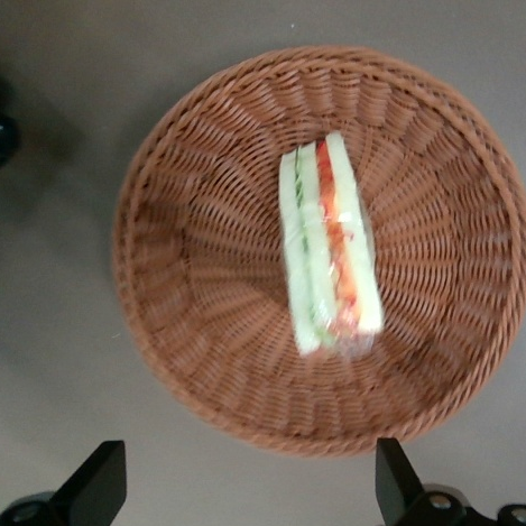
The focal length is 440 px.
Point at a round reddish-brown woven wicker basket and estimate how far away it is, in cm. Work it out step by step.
Position in the image: (199, 247)
Edge pixels: (323, 47), (323, 454)
Apparent size = 454 - 47 = 407 px
Real size ≈ 28.9 cm
Distance = focal length × real size / apparent size = 440 × 28.9 / 407 = 31.2 cm
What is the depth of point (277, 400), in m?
0.361
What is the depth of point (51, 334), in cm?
38.3
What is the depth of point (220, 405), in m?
0.343
